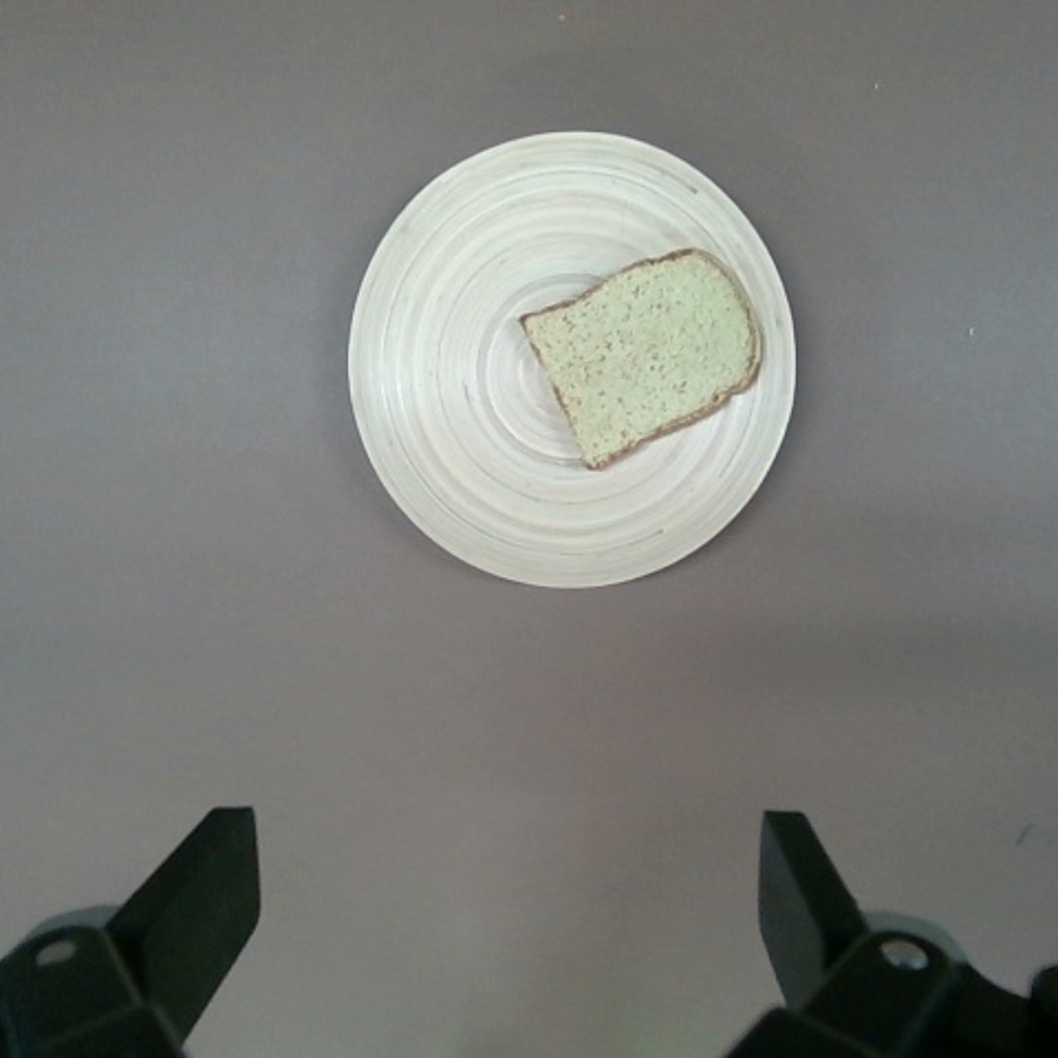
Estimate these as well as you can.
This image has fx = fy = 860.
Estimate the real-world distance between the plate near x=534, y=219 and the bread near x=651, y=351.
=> 0.121 m
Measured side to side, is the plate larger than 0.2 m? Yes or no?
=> yes
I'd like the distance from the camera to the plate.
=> 0.580 m
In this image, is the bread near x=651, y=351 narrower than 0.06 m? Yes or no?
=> no
